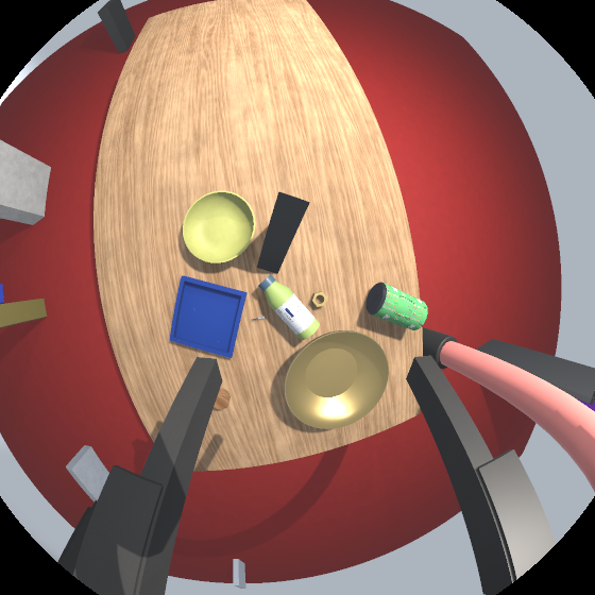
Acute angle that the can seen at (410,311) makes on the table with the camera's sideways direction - 20°
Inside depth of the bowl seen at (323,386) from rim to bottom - 2 in
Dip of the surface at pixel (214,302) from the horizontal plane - 0°
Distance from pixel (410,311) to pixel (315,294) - 7 in
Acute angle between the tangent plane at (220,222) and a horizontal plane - 0°
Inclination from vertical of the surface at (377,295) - 1°
